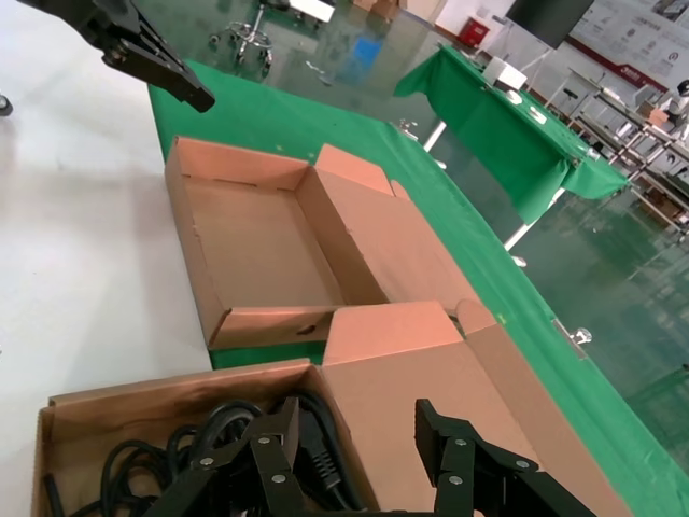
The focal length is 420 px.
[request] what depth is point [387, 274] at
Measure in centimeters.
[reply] about 48.3 cm
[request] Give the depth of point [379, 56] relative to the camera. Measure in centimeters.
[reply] about 484.2 cm
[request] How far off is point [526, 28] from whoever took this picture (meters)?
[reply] about 5.834 m
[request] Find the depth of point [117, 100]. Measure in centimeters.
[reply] about 55.2 cm
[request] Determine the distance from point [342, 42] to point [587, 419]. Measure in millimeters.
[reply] about 4824 mm
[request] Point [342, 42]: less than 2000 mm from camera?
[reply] no
